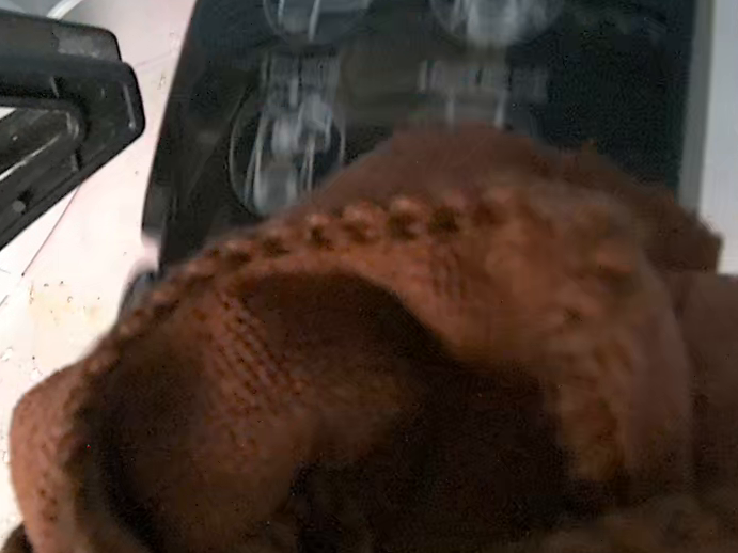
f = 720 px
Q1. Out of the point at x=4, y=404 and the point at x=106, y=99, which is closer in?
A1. the point at x=106, y=99

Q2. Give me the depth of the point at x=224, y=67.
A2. approx. 5.1 inches

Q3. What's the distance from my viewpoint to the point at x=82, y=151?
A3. approx. 5.4 inches

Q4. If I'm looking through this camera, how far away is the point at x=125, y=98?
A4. approx. 5.6 inches

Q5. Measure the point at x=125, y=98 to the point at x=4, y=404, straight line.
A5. approx. 13.0 inches

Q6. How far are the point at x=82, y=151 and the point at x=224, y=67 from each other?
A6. approx. 1.4 inches

